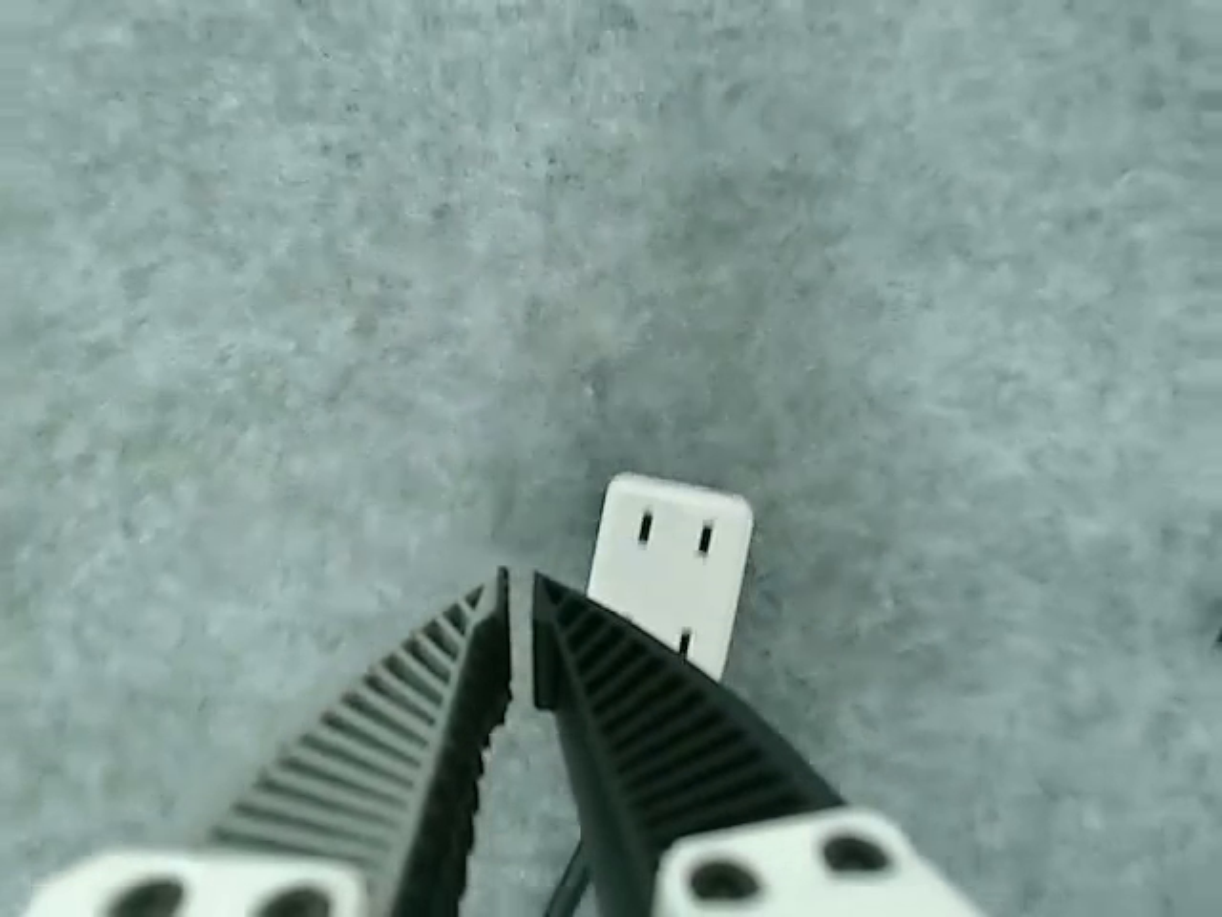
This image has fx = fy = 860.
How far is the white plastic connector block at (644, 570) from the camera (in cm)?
17.1
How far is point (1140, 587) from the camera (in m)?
0.201
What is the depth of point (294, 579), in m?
0.185
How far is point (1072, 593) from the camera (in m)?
0.199
